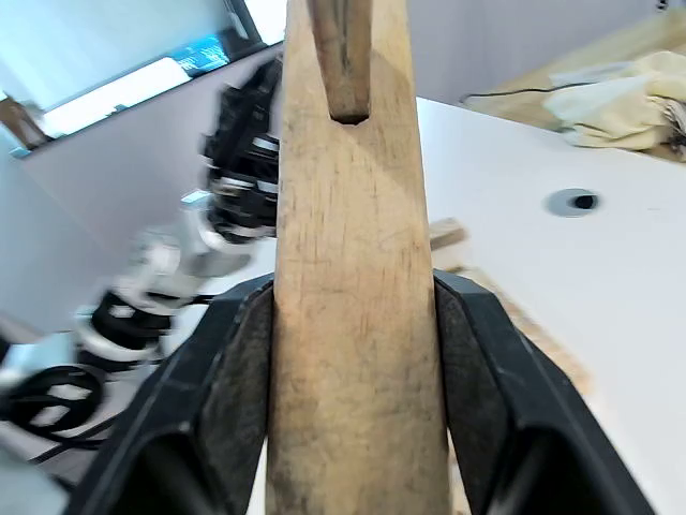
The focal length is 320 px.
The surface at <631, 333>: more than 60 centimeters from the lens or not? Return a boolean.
False
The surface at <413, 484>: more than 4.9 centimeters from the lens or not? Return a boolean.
True
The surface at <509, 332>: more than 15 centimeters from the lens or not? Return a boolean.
False
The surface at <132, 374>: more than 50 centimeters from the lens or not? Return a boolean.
False
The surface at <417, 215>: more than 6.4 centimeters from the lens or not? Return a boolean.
True
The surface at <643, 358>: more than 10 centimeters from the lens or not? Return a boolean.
True
